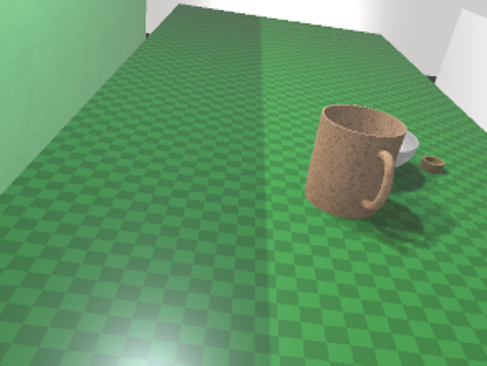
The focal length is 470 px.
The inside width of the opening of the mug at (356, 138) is 9 centimetres.
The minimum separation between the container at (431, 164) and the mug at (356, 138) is 13 centimetres.
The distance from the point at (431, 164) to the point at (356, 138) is 23 centimetres.
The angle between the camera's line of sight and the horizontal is 28°.
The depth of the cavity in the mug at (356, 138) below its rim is 9 centimetres.
